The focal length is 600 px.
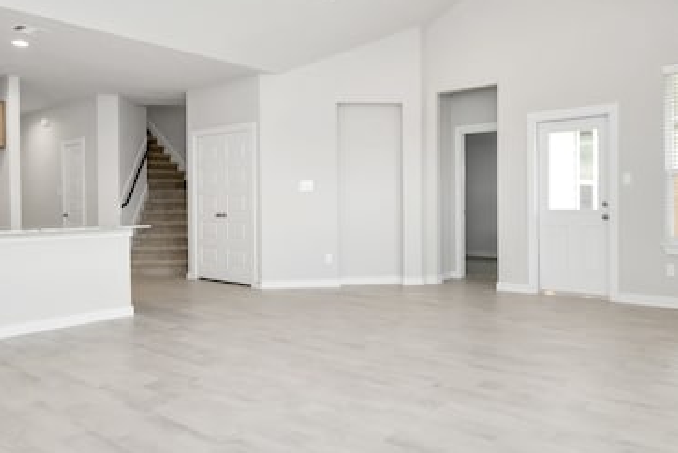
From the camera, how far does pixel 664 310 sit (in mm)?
6019

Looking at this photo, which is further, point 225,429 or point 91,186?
point 91,186

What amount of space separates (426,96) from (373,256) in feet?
7.56

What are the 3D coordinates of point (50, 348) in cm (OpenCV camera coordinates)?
(-223, 94, 469)

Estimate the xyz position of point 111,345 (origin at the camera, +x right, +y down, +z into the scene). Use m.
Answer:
(-1.79, 0.93, 4.78)

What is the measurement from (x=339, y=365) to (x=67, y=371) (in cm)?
183

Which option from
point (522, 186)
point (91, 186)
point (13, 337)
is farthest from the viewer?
point (91, 186)

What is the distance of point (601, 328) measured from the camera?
5.21m

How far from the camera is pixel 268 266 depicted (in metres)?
7.80

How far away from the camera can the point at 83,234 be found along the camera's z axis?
569 cm

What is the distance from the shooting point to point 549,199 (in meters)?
7.06

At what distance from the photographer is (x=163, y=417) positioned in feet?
10.5

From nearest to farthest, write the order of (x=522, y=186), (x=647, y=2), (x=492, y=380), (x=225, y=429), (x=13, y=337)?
(x=225, y=429) → (x=492, y=380) → (x=13, y=337) → (x=647, y=2) → (x=522, y=186)

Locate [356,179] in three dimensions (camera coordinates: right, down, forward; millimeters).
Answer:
(246, -647, 8111)

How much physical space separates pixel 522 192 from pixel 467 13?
2428 millimetres

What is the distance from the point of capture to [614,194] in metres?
6.48

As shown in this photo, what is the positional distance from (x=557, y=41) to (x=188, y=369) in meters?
5.49

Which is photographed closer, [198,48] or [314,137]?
[198,48]

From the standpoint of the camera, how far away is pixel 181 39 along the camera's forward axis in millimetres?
6216

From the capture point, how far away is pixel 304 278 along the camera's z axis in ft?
25.9

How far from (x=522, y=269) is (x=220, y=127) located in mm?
4419

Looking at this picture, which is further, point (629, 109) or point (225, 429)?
point (629, 109)

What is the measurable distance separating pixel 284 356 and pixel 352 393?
98cm
